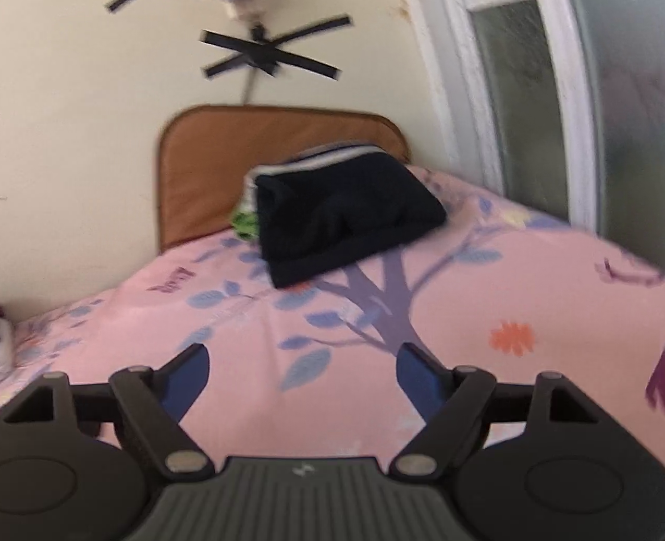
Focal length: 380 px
Question: How far from the camera would you say the spot at x=457, y=306 is, in centimeters? A rough figure will do.
Answer: It's 26 cm away.

Question: Say the depth of the folded dark navy garment. Use centimeters. A rough figure will do. (Use none if it's out of view.)
Answer: Around 34 cm.

